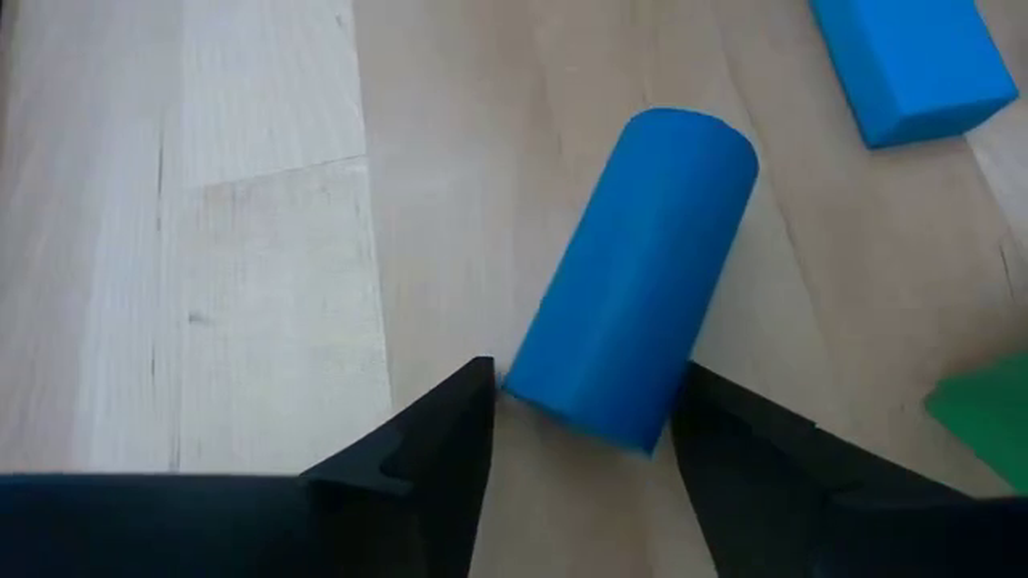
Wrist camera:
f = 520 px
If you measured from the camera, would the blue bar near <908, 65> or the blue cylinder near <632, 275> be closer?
the blue cylinder

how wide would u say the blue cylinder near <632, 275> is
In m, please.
0.027 m

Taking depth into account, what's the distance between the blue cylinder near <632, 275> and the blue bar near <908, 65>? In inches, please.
3.2 in

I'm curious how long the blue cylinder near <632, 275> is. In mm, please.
59 mm

